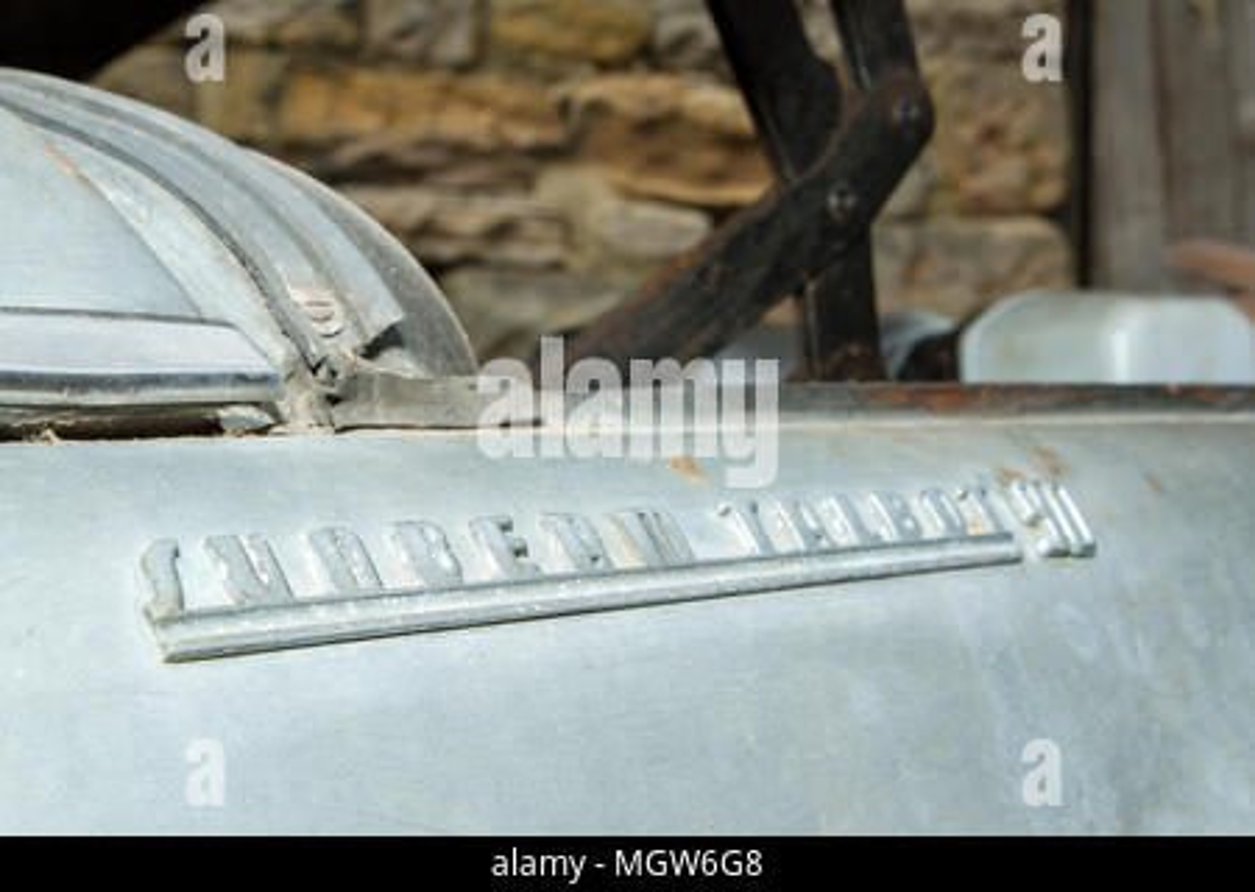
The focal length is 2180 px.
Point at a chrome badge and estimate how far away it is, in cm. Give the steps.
Position in the image: (592, 564)
Edge pixels: (149, 606), (1086, 522)
Size in the image = sqrt((1086 - 149)^2 + (606 - 522)^2) = 941 px
True size: about 22.0 cm
Distance = focal length * true size / size in the image = 2180 * 22.0 / 941 = 51.0 cm
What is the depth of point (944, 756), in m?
0.535
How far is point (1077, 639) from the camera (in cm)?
58.2
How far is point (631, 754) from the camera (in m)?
0.485
